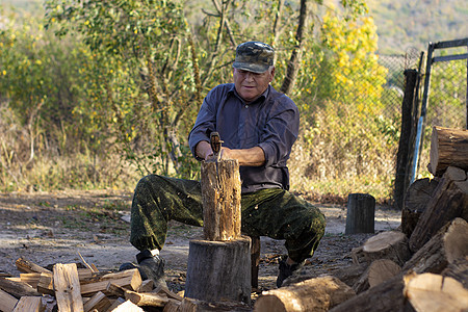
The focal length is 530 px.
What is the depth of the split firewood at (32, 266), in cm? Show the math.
Opposite edges: (17, 259), (50, 273)
Actual size ≈ 23.3 cm
Apparent size = √((50 - 17)² + (273 - 259)²) = 36 px
Depth = focal length · actual size / apparent size = 530 · 23.3 / 36 = 343.0 cm
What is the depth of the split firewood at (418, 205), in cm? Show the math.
Opposite edges: (434, 178), (404, 234)
Actual size ≈ 37.8 cm
Apparent size = √((434 - 404)² + (234 - 178)²) = 64 px
Depth = focal length · actual size / apparent size = 530 · 37.8 / 64 = 313.0 cm
